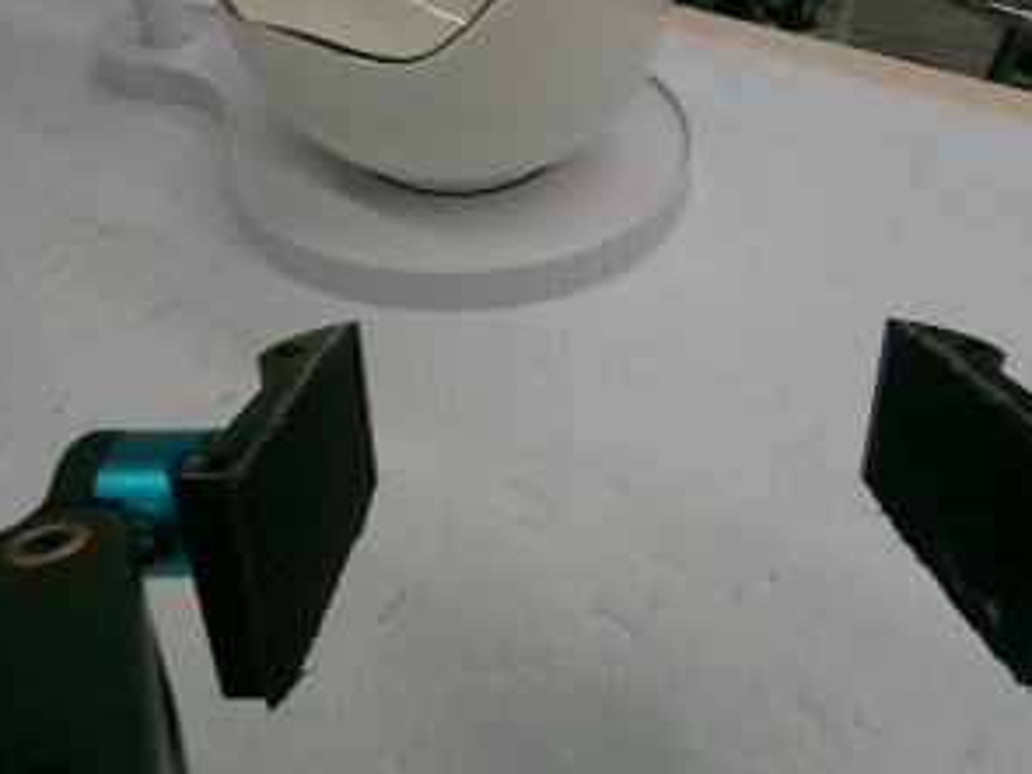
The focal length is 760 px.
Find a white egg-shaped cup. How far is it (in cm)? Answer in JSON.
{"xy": [453, 89], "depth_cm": 19.6}
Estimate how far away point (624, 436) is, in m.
0.199
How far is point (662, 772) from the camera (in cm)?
14.6
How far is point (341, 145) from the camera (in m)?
0.222
